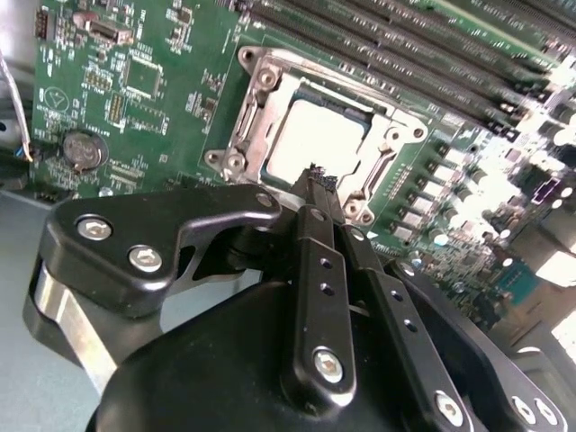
Input: If the camera had to face away from the cpu cover @ (x=382, y=157), which way would it rotate, left or right?
Output: Left
Input: Suppose the picture is shown in a mirror. Does the cpu cover @ (x=382, y=157) then appear on the left?
Output: Yes
